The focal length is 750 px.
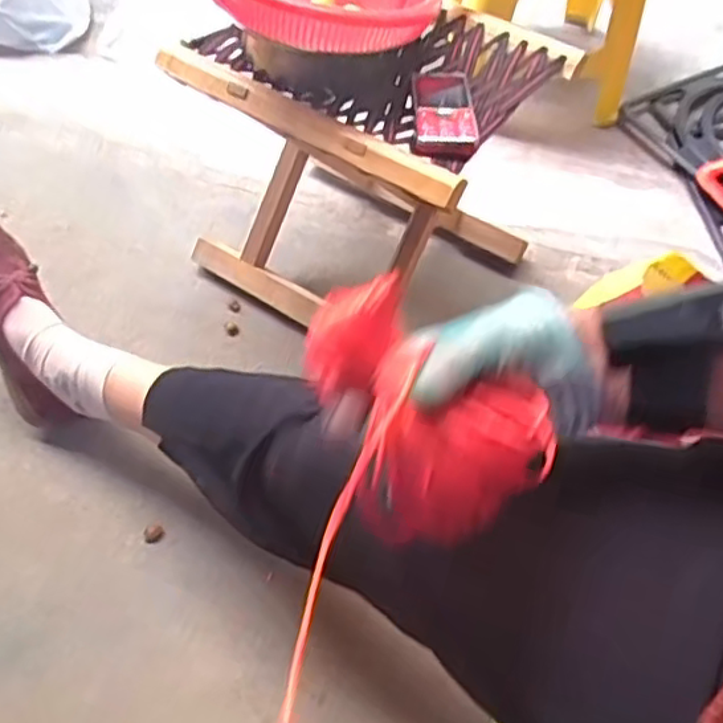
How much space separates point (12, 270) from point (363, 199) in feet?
1.605

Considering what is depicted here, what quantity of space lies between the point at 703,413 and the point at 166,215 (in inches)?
32.13

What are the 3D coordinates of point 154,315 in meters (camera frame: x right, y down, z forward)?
(-0.266, -0.059, 0.956)

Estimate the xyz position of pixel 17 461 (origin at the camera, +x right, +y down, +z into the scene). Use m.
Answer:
(-0.374, 0.109, 0.801)

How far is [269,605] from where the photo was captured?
0.749 m

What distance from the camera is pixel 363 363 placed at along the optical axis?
14.94 inches

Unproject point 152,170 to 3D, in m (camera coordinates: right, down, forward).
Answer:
(-0.306, -0.280, 1.095)

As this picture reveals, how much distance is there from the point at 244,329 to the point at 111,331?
0.172m

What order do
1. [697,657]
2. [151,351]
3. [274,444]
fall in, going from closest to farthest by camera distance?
1. [697,657]
2. [274,444]
3. [151,351]

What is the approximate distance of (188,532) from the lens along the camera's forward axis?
2.576ft

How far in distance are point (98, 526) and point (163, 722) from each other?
213 millimetres

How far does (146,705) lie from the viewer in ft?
2.251

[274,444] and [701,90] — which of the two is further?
[701,90]

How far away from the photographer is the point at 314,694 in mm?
705

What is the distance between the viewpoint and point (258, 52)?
2.358 feet

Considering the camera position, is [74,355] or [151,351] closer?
[74,355]

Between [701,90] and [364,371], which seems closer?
[364,371]

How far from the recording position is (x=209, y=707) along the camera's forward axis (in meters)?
0.688

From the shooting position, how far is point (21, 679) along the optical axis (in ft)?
2.265

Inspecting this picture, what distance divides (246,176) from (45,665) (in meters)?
0.691

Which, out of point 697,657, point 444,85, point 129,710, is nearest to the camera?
point 697,657

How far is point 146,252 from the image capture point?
1007 millimetres

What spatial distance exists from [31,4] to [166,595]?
3.256ft
